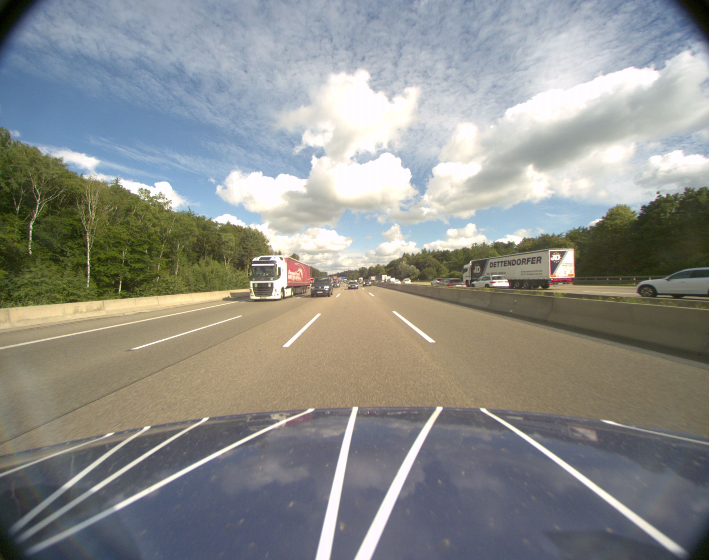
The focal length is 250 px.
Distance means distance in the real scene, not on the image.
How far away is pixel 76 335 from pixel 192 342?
5428 millimetres

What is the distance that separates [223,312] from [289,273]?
10089 millimetres

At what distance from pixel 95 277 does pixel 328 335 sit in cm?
4147

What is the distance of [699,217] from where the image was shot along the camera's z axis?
2748cm

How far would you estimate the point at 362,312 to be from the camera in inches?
495

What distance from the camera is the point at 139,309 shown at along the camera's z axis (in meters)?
14.9

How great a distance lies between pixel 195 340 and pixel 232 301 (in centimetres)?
1660

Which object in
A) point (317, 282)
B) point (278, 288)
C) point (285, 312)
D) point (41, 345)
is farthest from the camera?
point (317, 282)

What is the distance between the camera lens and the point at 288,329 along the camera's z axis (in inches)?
347

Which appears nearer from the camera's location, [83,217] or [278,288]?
[278,288]

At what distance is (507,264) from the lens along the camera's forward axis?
29.5 meters

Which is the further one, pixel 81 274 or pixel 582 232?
pixel 582 232

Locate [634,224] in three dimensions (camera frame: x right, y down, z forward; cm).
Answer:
(3660, -770, 3275)

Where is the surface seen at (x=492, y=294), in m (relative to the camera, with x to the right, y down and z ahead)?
(7.35, 0.60, 13.39)

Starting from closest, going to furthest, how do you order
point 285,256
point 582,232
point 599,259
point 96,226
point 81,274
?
1. point 285,256
2. point 81,274
3. point 96,226
4. point 599,259
5. point 582,232

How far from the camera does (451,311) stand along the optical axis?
466 inches

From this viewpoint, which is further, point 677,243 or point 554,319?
point 677,243

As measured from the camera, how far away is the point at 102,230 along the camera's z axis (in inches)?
1169

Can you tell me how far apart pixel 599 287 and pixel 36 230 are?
199 feet

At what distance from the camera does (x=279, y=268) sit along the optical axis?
2092 cm

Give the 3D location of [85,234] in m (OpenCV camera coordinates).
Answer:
(-38.81, -6.97, 35.73)

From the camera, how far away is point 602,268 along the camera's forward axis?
36402mm

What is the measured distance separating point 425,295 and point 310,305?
1015 cm
